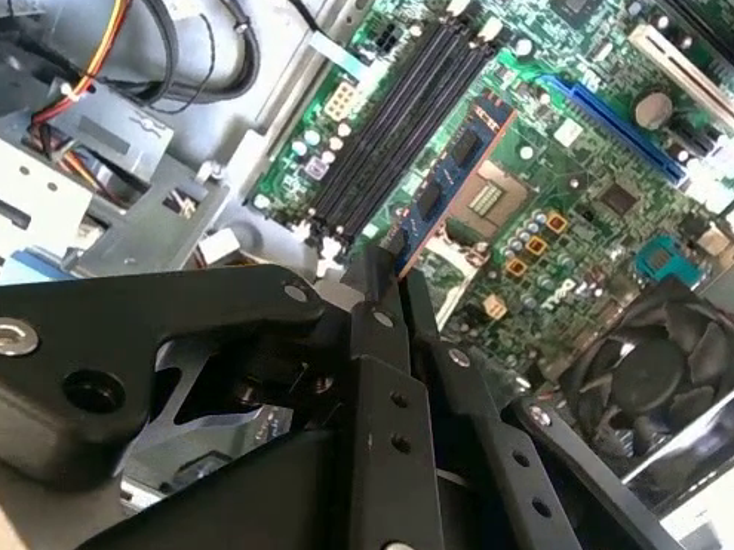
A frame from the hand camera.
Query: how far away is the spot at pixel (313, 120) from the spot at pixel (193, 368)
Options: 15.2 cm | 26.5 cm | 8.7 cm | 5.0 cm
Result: 26.5 cm
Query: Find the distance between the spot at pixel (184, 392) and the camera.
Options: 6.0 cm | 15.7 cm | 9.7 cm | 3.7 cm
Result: 9.7 cm
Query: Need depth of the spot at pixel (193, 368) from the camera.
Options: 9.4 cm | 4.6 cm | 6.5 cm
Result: 9.4 cm
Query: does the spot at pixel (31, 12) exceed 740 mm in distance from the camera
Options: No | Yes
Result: No
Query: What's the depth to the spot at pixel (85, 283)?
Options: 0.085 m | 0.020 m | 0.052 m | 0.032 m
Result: 0.085 m
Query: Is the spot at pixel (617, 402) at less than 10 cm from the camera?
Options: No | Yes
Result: No
